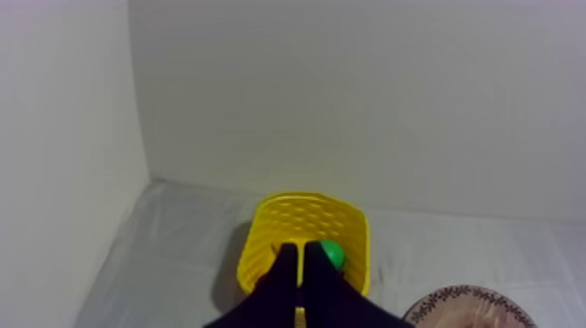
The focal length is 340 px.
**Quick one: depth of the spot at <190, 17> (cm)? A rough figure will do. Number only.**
53

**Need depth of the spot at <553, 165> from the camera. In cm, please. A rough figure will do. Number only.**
61

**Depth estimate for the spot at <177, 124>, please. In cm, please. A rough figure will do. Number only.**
64

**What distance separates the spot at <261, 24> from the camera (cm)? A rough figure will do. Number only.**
53

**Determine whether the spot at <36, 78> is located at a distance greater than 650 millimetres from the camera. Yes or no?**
no

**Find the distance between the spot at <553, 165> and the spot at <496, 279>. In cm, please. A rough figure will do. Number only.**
30

